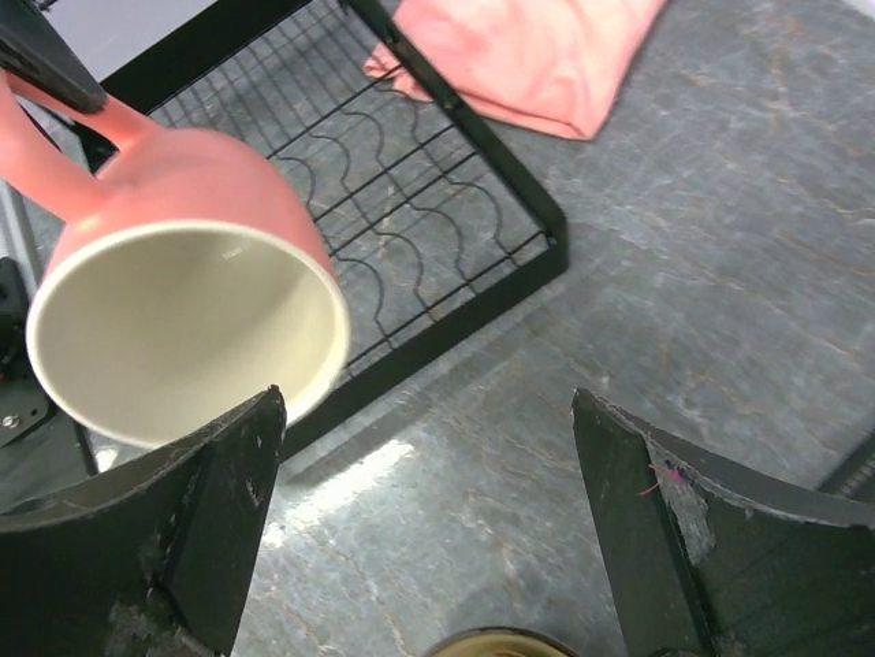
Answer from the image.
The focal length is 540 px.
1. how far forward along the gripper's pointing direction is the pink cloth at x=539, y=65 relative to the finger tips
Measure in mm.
That'd be 367 millimeters.
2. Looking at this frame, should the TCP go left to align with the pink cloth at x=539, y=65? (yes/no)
No.
